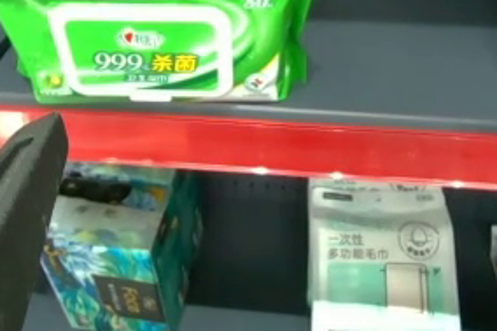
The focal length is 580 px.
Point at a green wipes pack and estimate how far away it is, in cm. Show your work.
Pixel: (144, 20)
Endpoints: (1, 19), (305, 17)
Size in the image = √((305 − 1)² + (19 − 17)²) = 304 px
Actual size ≈ 19.3 cm
Depth = focal length × actual size ÷ size in the image = 580 × 19.3 ÷ 304 = 36.8 cm
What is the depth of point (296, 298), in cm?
74.8
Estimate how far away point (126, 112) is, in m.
0.402
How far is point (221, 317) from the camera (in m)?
0.718
